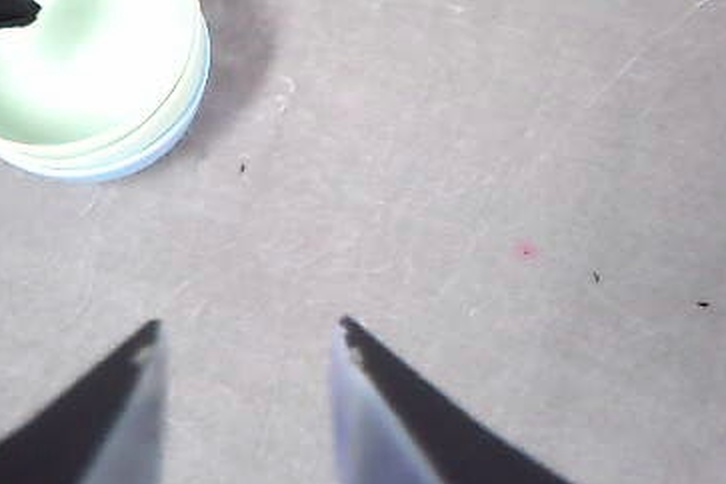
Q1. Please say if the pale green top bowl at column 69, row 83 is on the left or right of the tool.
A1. left

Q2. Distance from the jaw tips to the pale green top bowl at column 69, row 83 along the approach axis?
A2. about 14 in

